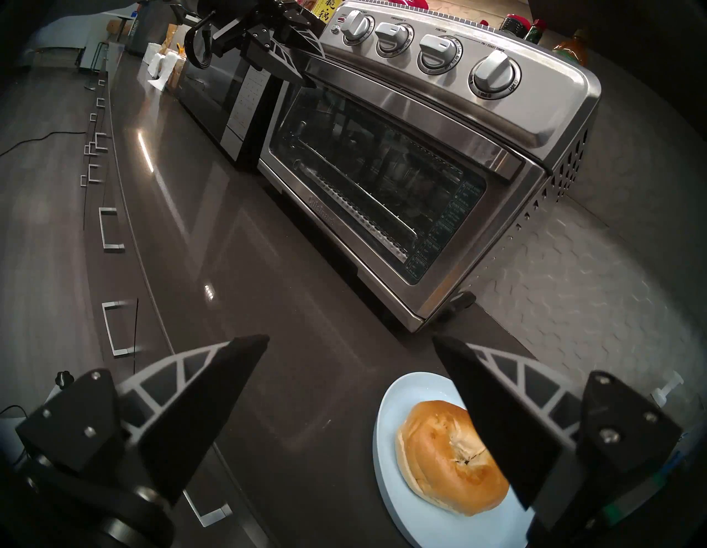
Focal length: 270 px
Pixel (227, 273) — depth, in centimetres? 27.0cm
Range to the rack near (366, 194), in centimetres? 33.0cm
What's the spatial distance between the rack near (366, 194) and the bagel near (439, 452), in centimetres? 27.5cm
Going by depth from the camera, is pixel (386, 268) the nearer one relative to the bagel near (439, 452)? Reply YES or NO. NO
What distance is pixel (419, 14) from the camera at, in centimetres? 27.1cm
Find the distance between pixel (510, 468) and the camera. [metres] 0.060m
